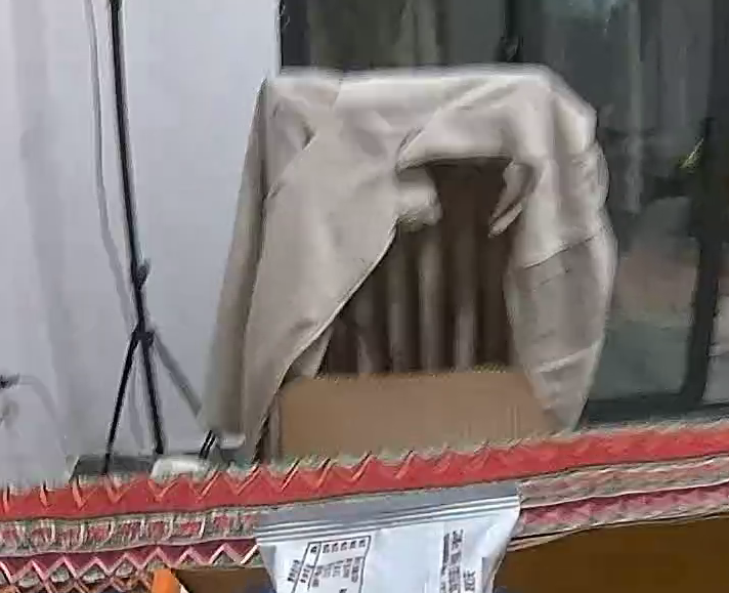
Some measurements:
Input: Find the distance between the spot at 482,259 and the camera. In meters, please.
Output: 1.129 m.
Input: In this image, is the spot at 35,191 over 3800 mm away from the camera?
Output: No.
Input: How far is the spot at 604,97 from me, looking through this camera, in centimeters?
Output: 227.6 cm.
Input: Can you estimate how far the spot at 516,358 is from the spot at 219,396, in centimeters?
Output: 45.8 cm.
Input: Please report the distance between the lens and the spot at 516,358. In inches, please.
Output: 45.3 in.
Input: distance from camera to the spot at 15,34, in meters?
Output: 1.510 m.
